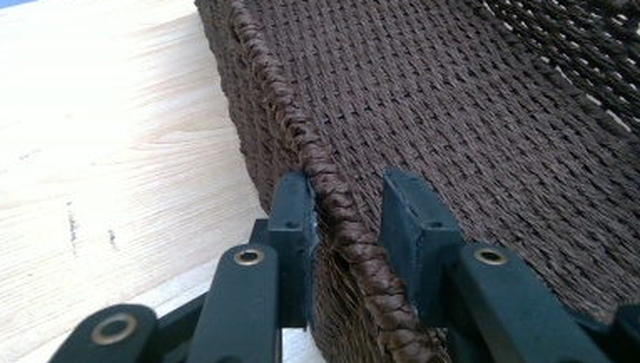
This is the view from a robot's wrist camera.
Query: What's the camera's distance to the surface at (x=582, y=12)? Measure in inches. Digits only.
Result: 10.0
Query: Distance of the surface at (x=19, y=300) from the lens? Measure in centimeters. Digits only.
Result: 19.0
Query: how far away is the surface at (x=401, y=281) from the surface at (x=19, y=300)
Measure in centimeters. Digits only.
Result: 21.4
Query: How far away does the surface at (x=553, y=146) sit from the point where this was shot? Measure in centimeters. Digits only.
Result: 24.3
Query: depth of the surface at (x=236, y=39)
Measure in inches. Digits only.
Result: 6.8
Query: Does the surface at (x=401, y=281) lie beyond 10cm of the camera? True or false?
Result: False.
